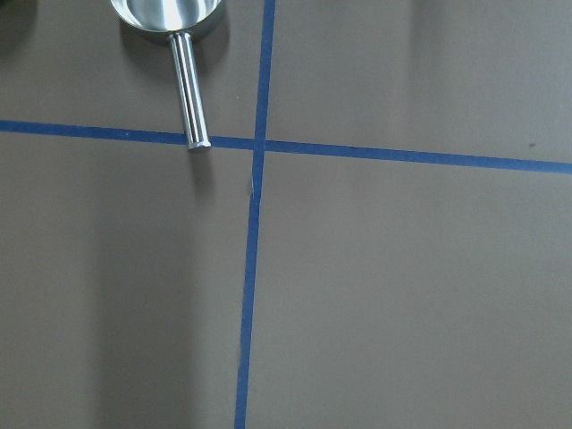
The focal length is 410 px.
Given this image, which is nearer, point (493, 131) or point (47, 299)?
point (47, 299)

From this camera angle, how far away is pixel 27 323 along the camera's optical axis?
36.5 cm

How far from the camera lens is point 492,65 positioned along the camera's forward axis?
1.277 feet

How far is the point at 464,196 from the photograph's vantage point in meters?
0.388

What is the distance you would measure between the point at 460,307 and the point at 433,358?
2.17 inches

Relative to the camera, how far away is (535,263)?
1.287 feet

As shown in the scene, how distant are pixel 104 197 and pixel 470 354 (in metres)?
0.367

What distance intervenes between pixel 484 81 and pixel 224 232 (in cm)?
28.1

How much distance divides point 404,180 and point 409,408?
213mm

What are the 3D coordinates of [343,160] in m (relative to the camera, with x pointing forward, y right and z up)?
(0.381, 0.052, 0.049)

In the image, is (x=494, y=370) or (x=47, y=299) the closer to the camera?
(x=47, y=299)

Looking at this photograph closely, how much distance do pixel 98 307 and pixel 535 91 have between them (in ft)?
1.482

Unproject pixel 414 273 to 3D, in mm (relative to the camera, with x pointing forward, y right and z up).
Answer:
(385, 119, -57)

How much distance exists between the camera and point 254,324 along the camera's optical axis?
377 millimetres

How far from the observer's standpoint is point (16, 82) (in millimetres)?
363

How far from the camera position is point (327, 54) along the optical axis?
0.380m

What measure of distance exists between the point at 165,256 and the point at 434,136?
0.271 metres

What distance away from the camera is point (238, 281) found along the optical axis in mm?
376

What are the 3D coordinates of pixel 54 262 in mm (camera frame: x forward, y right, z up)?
(366, -207, -44)

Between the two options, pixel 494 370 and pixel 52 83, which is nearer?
pixel 52 83

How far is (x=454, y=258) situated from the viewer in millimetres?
388
